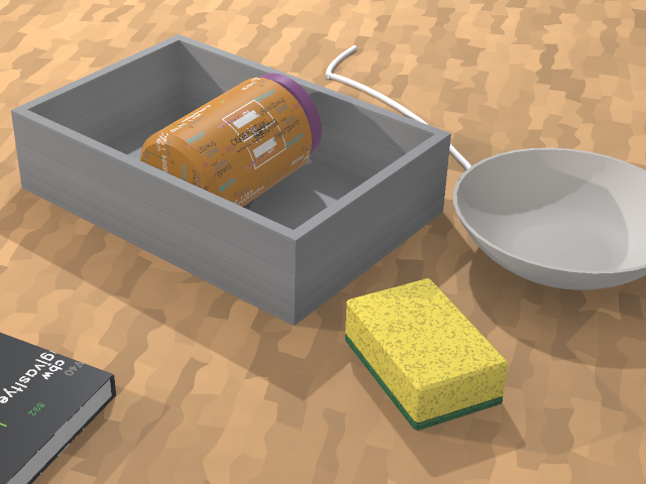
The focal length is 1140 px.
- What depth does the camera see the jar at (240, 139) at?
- Around 88.5 cm
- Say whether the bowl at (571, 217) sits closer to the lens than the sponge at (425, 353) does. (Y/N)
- N
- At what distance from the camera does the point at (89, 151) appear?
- Around 89.1 cm
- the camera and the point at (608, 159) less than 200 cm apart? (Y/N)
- Y
